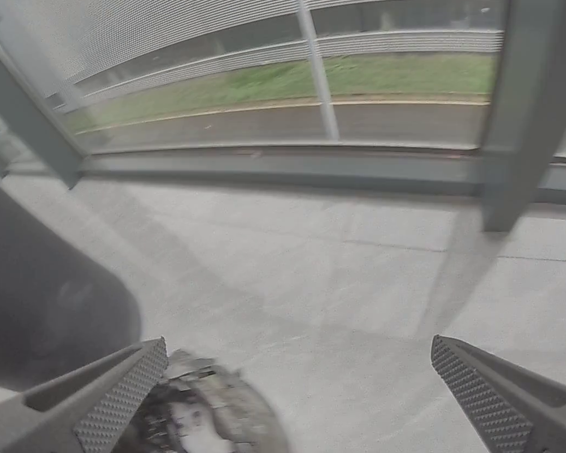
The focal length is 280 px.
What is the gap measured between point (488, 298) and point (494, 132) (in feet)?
0.852

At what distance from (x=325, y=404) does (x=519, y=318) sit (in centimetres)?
32.8

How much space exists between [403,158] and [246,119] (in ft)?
1.168

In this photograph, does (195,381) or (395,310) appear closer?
(195,381)

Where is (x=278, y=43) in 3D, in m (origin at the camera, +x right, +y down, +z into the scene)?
(-0.011, -0.315, 0.427)

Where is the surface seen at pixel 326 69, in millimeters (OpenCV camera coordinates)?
(74, -274, 442)

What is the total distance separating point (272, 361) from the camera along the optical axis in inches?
17.94

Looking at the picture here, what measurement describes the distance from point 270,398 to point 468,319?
0.338 m

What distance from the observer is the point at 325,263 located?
51.3cm

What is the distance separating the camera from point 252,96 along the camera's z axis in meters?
0.549

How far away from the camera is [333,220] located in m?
0.553

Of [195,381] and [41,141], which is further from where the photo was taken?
[41,141]

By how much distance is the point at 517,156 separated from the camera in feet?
0.920

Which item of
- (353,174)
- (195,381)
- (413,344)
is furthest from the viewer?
(353,174)

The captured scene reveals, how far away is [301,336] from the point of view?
0.461 metres

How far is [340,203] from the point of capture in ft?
1.860

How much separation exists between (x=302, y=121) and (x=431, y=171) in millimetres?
281

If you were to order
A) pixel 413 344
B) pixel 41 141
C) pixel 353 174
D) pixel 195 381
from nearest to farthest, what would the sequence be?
pixel 195 381 < pixel 413 344 < pixel 353 174 < pixel 41 141

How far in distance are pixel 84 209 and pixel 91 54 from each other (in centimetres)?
55.7

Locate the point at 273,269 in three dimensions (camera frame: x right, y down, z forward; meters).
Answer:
(-0.018, 0.084, 0.543)

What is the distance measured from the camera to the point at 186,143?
77.0 centimetres

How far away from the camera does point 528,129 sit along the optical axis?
24.5 centimetres
